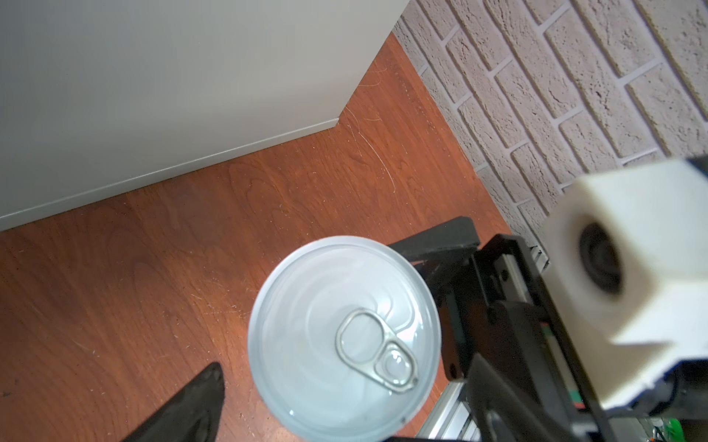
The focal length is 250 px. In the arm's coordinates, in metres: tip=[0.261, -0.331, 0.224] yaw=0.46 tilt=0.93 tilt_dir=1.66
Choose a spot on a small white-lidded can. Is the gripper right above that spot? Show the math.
Small white-lidded can: at (345, 324)
Going straight down, the gripper lands at: (345, 374)
Error right in the image ≈ -0.001 m
Error up in the image ≈ 0.017 m
Image right, in the arm's axes = (cos(yaw), sin(yaw)) = (cos(0.46), sin(0.46)) = (0.896, 0.444)
Image up, in the arm's axes = (-sin(yaw), cos(yaw)) = (-0.444, 0.896)
Move = error right * image right + error up * image up = -0.001 * (0.896, 0.444) + 0.017 * (-0.444, 0.896) = (-0.008, 0.015) m
New position = tip + move = (0.261, -0.331) + (-0.008, 0.015) = (0.253, -0.316) m
Length of the move = sqrt((-0.008)^2 + 0.015^2) = 0.017 m
Lined up (within 0.02 m)? 0.017 < 0.02, so yes
